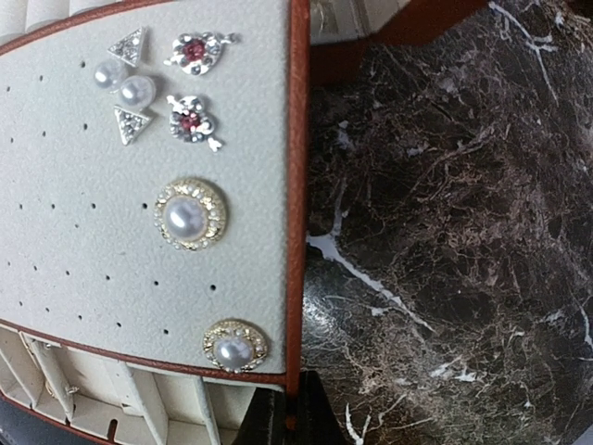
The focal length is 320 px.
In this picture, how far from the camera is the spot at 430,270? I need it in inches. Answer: ~7.7 in
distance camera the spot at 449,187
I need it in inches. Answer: ~7.3 in
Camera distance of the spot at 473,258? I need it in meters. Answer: ~0.191 m
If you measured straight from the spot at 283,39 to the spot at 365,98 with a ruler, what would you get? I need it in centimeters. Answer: ~14.6 cm
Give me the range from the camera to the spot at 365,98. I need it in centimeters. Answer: ~18.2 cm
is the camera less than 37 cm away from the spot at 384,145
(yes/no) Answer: yes
